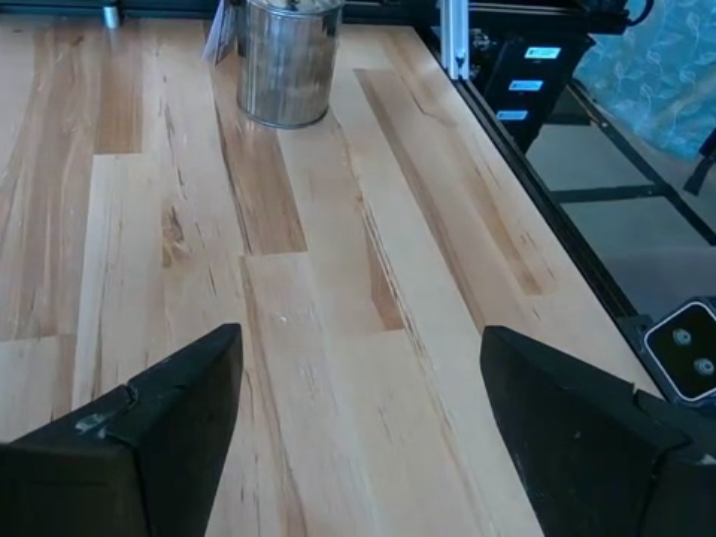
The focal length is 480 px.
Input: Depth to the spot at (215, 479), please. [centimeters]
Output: roughly 8.7 cm
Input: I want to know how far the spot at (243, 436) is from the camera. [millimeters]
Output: roughly 226 mm
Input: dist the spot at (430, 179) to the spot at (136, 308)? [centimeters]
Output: roughly 23.1 cm
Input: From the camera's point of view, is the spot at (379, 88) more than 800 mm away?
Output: nope
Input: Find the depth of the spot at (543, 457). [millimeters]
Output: roughly 85 mm
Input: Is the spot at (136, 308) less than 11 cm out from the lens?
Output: nope
